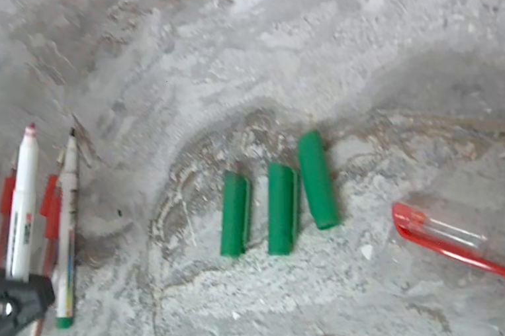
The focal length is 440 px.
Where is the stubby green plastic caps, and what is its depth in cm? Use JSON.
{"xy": [273, 205], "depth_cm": 21.7}
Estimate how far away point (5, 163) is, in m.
0.41
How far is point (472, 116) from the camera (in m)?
0.18
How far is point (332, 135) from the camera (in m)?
0.21
